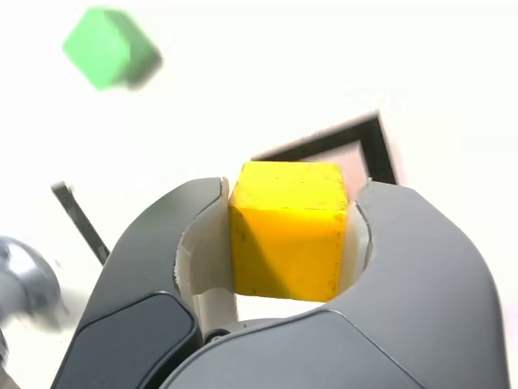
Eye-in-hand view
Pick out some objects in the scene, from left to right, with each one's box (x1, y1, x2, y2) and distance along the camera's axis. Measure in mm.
black strip: [52, 183, 110, 265], 327 mm
green cube: [63, 7, 160, 89], 214 mm
black strip: [253, 115, 398, 185], 247 mm

